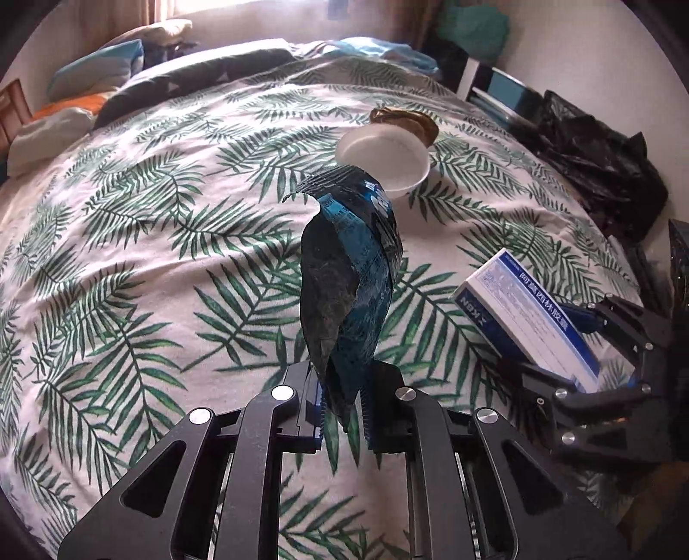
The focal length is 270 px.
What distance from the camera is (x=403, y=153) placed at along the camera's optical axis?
0.24 m

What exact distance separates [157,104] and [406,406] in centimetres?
80.2

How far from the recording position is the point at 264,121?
12.84 inches

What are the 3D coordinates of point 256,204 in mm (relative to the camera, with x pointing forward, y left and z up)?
(215, 74, 67)

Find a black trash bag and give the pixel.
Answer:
[603,164]

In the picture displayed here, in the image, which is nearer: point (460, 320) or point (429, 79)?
point (460, 320)

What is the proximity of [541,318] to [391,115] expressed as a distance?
245mm

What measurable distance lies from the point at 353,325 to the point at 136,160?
0.40m

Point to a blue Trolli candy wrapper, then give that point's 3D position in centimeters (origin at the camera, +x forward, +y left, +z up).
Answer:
(349, 284), at (7.0, -0.2, -0.1)

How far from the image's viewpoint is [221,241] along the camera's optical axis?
18.9cm

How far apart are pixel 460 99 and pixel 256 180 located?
635 mm

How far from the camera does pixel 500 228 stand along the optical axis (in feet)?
0.74

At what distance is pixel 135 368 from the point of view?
125 millimetres

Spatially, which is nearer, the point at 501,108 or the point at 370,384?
the point at 370,384

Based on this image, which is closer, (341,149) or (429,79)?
(341,149)

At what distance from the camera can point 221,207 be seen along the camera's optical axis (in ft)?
0.69

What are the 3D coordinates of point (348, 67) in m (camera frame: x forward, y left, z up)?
(0.477, -0.016, 0.505)

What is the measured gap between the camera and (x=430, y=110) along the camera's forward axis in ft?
1.41

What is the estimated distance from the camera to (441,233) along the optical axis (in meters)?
0.22
